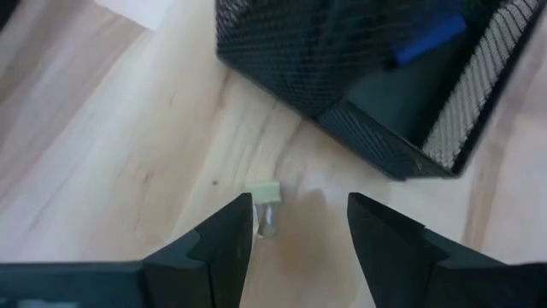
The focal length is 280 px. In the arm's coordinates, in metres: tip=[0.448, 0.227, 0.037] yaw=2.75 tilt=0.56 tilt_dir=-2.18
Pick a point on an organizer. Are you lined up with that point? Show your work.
Organizer: pixel (390, 68)
Going straight down, the gripper lands at: (293, 206)
Error right in the picture: about 0.047 m
Error up in the picture: about 0.066 m
Picture right, in the arm's axes = (cos(yaw), sin(yaw)) = (cos(2.75), sin(2.75)) = (-0.924, 0.382)
Picture up, in the arm's axes = (-sin(yaw), cos(yaw)) = (-0.382, -0.924)
Move = error right * picture right + error up * picture up = 0.047 * (-0.924, 0.382) + 0.066 * (-0.382, -0.924) = (-0.069, -0.043) m
Goal = tip + move = (0.448, 0.227) + (-0.069, -0.043) = (0.379, 0.184) m
Length of the move = sqrt((-0.069)^2 + (-0.043)^2) = 0.081 m
Lined up (within 0.02 m)? 0.081 >= 0.02, so no
